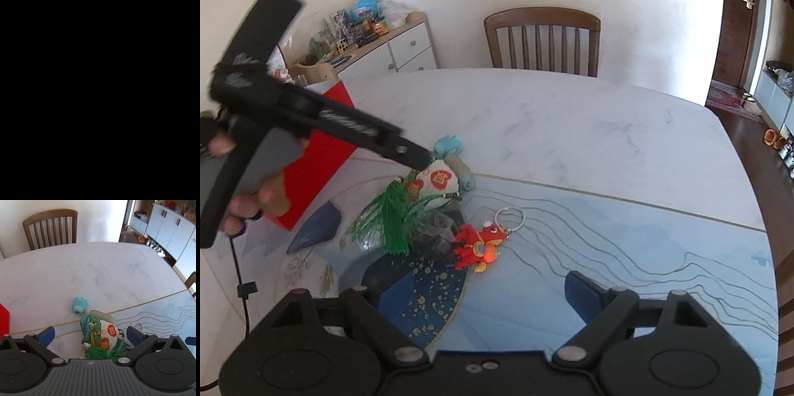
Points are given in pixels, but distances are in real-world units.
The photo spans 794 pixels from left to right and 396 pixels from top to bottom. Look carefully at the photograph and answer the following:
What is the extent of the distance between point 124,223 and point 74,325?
3.151m

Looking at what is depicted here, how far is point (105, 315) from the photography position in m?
0.220

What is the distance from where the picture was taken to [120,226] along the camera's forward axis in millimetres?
1069

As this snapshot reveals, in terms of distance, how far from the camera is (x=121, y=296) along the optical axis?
10.90 inches

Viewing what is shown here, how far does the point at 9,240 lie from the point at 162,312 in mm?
1235

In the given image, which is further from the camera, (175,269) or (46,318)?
(175,269)

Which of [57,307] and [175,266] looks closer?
[57,307]

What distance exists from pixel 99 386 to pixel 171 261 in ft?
7.801

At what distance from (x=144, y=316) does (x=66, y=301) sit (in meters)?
0.189

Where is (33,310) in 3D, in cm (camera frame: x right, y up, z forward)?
(-14.5, -2.9, 22.6)

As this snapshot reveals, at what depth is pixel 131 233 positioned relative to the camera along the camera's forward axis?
233.0cm

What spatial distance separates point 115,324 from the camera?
23.4cm

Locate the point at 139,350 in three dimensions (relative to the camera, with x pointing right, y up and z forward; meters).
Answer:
(0.030, -0.037, 0.072)

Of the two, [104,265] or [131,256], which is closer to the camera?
[104,265]

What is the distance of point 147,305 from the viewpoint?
27.2 cm

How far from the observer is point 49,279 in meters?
0.280

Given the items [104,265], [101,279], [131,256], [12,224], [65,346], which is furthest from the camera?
[12,224]

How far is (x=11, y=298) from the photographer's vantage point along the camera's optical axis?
0.765ft

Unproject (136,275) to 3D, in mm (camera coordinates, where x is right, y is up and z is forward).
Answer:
(121, 70, 330)

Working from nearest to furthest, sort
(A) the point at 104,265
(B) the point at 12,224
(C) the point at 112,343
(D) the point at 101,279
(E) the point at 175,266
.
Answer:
(C) the point at 112,343 → (D) the point at 101,279 → (A) the point at 104,265 → (B) the point at 12,224 → (E) the point at 175,266

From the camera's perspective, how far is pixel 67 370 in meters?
0.050

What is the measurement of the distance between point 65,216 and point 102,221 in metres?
0.412

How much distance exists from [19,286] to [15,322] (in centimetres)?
10.8
